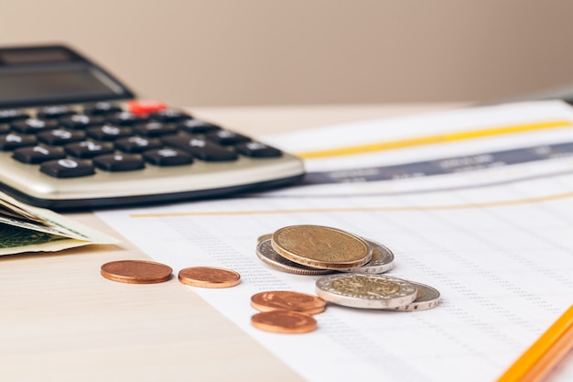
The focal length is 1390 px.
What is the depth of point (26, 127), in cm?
45.3
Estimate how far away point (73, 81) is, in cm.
53.3
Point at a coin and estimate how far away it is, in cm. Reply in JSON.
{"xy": [365, 290], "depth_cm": 32.6}
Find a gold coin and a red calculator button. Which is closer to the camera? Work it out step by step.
Gold coin: at (321, 246), depth ~ 35.8 cm
Red calculator button: at (145, 106), depth ~ 50.4 cm
Comparison: 35.8 < 50.4
Closer to the camera: gold coin
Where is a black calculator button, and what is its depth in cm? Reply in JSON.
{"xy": [200, 147], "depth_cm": 44.5}
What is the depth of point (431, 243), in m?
0.386
